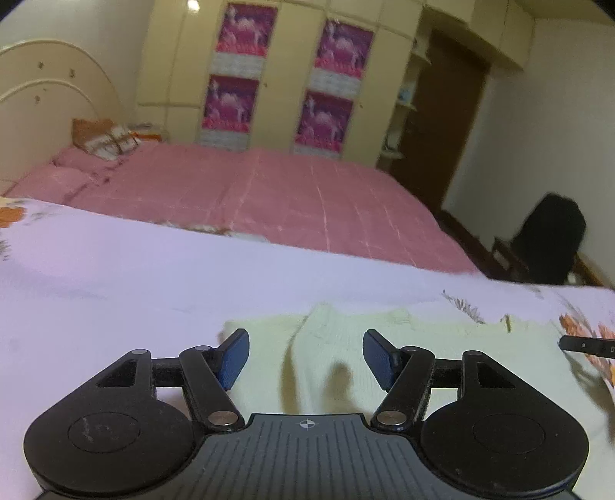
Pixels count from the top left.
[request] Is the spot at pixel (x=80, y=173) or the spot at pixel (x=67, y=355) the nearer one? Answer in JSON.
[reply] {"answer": "spot at pixel (x=67, y=355)"}
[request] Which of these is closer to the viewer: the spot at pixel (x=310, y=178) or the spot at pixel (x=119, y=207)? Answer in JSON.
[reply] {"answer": "spot at pixel (x=119, y=207)"}
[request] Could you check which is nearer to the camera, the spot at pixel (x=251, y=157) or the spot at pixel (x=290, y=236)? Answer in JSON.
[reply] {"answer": "spot at pixel (x=290, y=236)"}
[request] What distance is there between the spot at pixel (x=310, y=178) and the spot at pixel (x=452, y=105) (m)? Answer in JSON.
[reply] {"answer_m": 2.272}
